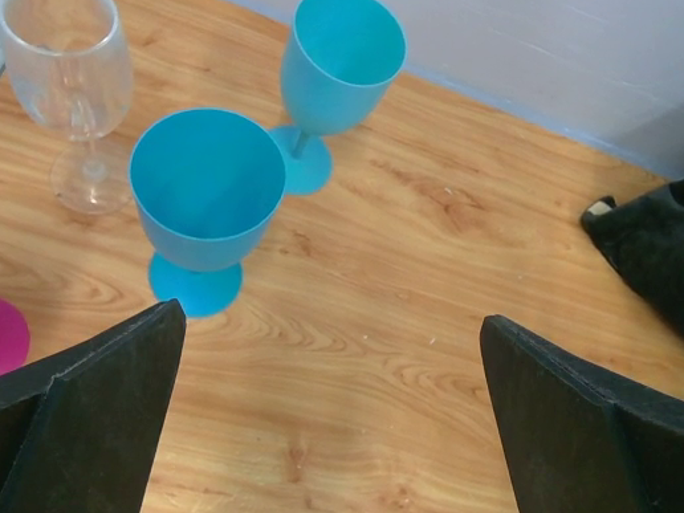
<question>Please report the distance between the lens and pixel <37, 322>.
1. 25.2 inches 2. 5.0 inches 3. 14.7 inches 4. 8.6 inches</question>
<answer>3</answer>
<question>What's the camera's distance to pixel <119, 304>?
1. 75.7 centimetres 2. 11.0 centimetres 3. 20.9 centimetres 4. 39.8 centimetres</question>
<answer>4</answer>
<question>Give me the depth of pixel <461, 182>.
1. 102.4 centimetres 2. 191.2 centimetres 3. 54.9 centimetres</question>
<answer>3</answer>
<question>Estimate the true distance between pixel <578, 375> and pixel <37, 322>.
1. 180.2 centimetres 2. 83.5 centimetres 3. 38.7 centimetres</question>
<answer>3</answer>
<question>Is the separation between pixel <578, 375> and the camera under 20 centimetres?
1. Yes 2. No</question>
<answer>1</answer>
